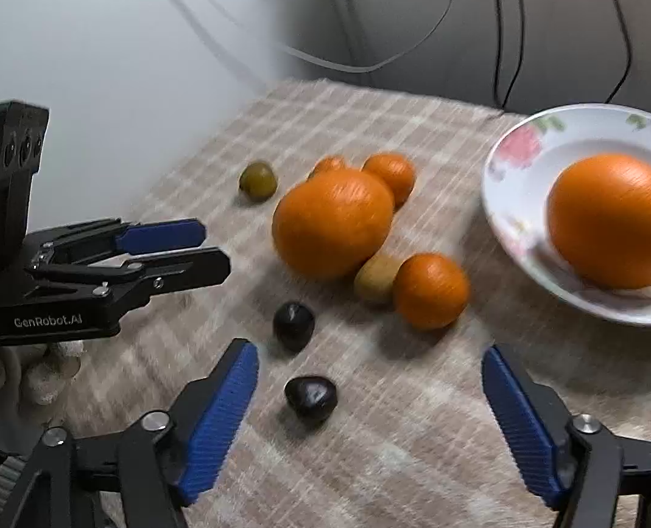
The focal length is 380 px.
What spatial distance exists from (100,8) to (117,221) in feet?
0.90

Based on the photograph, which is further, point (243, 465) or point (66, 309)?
point (243, 465)

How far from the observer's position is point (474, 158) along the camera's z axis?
0.847 ft

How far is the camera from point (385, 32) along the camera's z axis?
0.47 m

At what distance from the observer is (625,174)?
120 millimetres

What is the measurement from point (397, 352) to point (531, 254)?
8.5 centimetres

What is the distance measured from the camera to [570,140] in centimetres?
20.7

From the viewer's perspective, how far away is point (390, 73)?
52.4 cm

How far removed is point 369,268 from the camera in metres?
0.20

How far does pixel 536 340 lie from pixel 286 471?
0.14 meters

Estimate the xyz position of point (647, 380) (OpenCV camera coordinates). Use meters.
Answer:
(0.150, 0.058, 0.122)

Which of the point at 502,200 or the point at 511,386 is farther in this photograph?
the point at 502,200

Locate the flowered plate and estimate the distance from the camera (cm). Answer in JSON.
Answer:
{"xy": [510, 158], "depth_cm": 20.6}

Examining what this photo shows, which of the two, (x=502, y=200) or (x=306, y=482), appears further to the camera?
(x=502, y=200)

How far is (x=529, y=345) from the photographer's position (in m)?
0.16

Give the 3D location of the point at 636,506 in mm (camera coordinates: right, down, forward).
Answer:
(126, 106, 90)

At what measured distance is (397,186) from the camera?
0.24 metres

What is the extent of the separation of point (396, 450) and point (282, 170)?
25.8 cm
